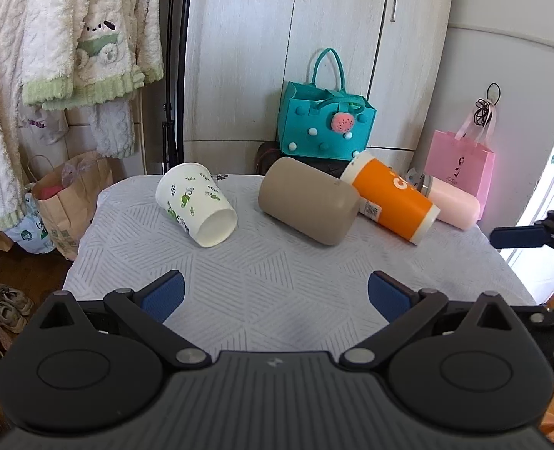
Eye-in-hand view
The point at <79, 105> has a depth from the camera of 50 cm.
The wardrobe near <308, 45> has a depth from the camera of 85 cm.
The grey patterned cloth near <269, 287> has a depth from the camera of 28 cm.
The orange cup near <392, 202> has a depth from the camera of 35 cm.
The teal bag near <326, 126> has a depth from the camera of 85 cm.
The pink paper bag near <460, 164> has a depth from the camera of 90 cm.
